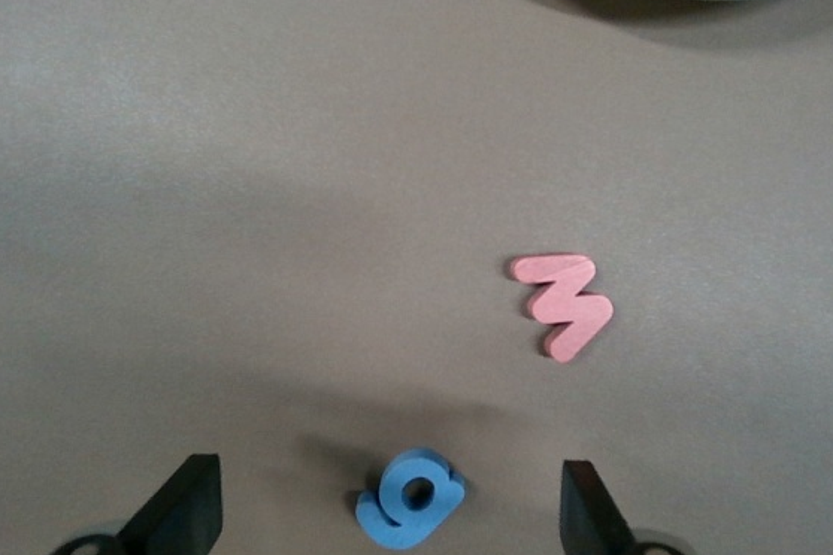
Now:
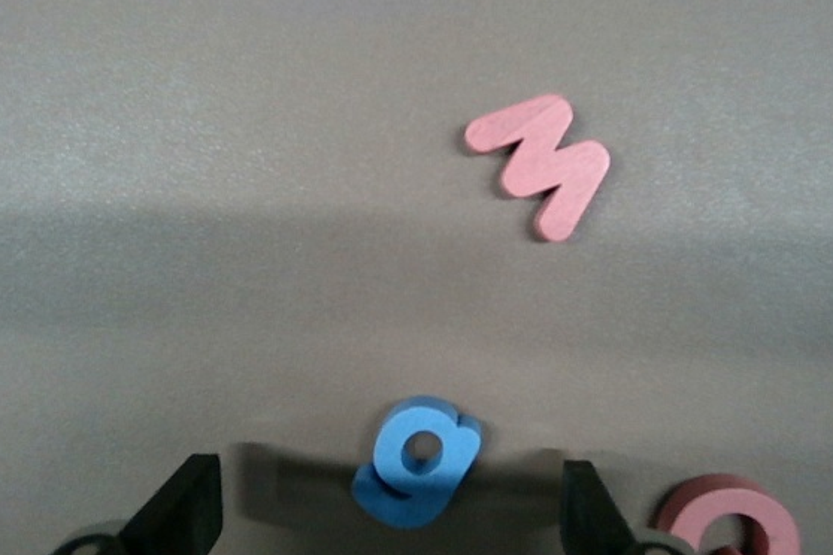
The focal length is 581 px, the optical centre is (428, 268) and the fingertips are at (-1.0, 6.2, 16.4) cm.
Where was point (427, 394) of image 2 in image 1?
[431, 449]
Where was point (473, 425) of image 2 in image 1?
[461, 482]
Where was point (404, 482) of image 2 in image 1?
[399, 513]
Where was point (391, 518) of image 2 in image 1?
[382, 538]
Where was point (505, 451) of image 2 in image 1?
[479, 506]
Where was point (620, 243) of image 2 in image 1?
[602, 372]
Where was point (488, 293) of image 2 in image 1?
[497, 384]
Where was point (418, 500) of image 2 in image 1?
[406, 529]
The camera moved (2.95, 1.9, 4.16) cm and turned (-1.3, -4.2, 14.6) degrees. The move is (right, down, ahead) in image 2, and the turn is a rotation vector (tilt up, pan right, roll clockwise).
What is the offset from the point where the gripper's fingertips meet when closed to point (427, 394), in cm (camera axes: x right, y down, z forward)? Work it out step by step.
Match in image 1: (431, 449)
Lens distortion: small
Corrected for the turn = (431, 449) rotated by (1.3, 4.2, -14.6) degrees = (517, 424)
Disparity in x = 517 - 427 = 90 px
Pixels from centre = 517 - 428 = 89 px
Depth = (focal length · move right - pixels from centre · move ahead) / disparity = (581 · 2.95 - 89 · 4.16) / 90 = (1713.95 - 370.24) / 90 = 1343.71 / 90 = 14.9 cm
Right of the camera = (x - centre x) · depth / focal length = (427 - 428) · 14.9 / 581 = 0.0 cm
Down from the camera = (y - centre y) · depth / focal length = (394 - 268) · 14.9 / 581 = 3.2 cm
From the fingertips = (right, down, depth) - fingertips = (0.0, 3.2, 14.9) - (-1.0, 6.2, 16.4) = (1.0, -3.0, -1.5) cm
If I closed now, would that point be between the fingertips? no
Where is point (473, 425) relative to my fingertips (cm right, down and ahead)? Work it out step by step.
Match in image 1: (461, 482)
Lens distortion: small
Corrected for the turn = (461, 482) rotated by (1.3, 4.2, -14.6) degrees = (555, 449)
Disparity in x = 555 - 473 = 82 px
Pixels from centre = 555 - 428 = 127 px
Depth = (focal length · move right - pixels from centre · move ahead) / disparity = (581 · 2.95 - 127 · 4.16) / 82 = (1713.95 - 528.32) / 82 = 1185.63 / 82 = 14.5 cm
Right of the camera = (x - centre x) · depth / focal length = (473 - 428) · 14.5 / 581 = 1.1 cm
Down from the camera = (y - centre y) · depth / focal length = (425 - 268) · 14.5 / 581 = 3.9 cm
From the fingertips = (right, down, depth) - fingertips = (1.1, 3.9, 14.5) - (-1.0, 6.2, 16.4) = (2.1, -2.3, -1.9) cm
If I closed now, would that point be between the fingertips? no
